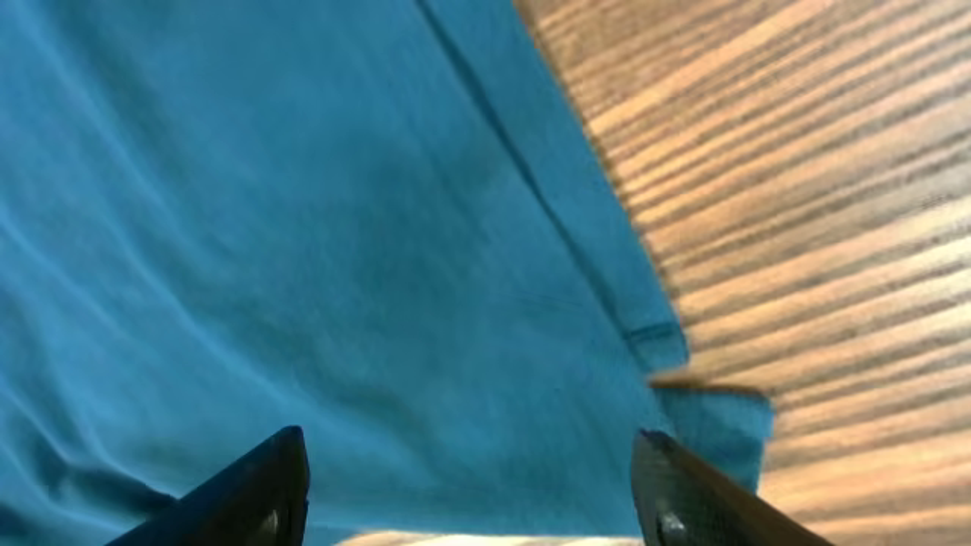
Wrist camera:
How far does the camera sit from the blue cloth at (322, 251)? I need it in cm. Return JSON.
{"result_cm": 15}
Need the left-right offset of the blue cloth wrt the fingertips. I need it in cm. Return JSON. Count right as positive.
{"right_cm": -5}
